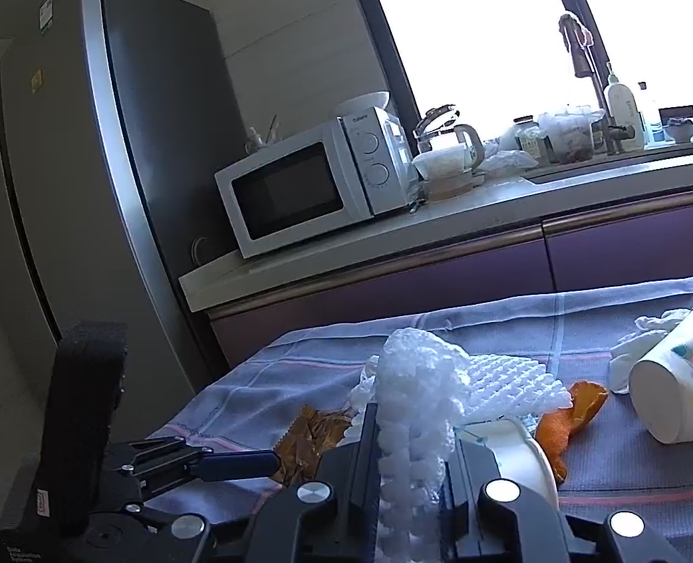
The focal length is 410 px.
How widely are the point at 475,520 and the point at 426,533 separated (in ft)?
0.059

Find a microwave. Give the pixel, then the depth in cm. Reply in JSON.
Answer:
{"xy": [318, 187], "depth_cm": 93.3}

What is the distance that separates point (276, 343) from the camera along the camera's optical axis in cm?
58.1

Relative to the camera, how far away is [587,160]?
949mm

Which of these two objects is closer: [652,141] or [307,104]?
[652,141]

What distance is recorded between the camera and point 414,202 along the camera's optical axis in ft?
3.178

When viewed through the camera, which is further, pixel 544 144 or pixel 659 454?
pixel 544 144

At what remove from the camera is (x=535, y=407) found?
0.181 m

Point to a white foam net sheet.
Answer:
(412,387)

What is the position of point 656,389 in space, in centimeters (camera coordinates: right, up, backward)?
(16.2, -5.5, -16.5)

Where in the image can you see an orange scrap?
(578, 407)

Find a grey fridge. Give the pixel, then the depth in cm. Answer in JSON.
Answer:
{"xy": [132, 187], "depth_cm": 81.3}

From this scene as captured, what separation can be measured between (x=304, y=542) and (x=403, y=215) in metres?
0.852

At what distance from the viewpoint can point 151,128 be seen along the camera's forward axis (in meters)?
0.895

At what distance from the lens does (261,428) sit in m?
0.357

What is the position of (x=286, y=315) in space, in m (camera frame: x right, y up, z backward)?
(-0.121, -0.067, -0.821)

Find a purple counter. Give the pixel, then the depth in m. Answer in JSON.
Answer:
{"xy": [631, 241], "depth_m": 0.571}

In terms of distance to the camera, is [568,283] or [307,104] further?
[307,104]

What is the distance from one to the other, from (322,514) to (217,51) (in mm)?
1525

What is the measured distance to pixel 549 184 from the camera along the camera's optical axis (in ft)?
2.219

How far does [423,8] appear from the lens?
3.779 feet

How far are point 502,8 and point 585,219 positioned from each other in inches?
37.42
